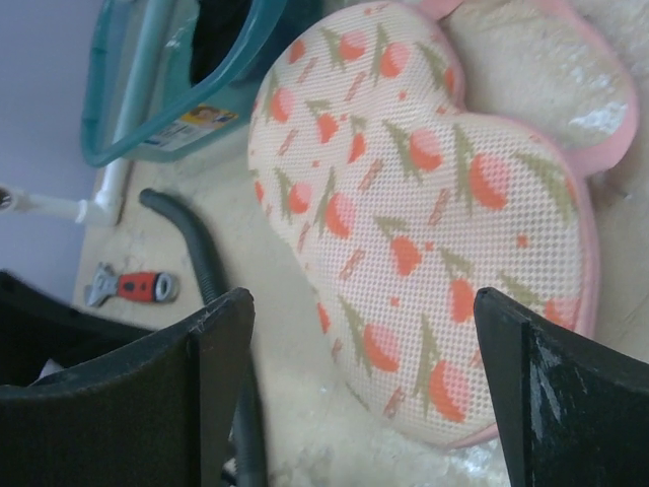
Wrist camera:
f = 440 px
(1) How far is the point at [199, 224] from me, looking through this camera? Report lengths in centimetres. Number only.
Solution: 47.6
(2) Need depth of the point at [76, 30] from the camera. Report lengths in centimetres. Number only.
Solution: 76.8
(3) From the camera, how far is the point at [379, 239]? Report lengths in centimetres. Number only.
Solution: 25.5
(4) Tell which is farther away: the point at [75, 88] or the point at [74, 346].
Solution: point at [75, 88]
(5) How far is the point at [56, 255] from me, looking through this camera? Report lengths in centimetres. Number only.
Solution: 76.0
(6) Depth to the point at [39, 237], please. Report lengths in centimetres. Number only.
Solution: 74.4
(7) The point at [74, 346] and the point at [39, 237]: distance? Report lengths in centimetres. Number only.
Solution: 60.6
